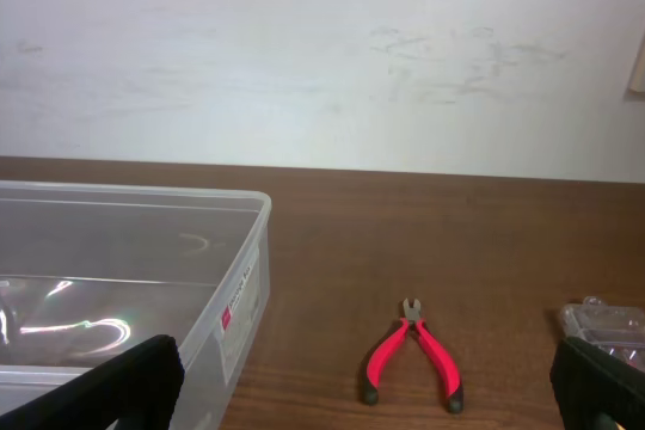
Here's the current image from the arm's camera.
Query: What lateral offset separates the container at (x=126, y=263) from the gripper's fingertips?
A) right by 22.9 cm
B) left by 22.9 cm
Result: B
Query: State the distance between the gripper fingertips and the pliers.
A) 21.7 cm
B) 44.1 cm
C) 10.7 cm
D) 89.5 cm
Result: A
Query: Would the gripper still be short of the container at (x=126, y=263) after advancing 50 cm in the direction it points?
A) Yes
B) No
Result: B
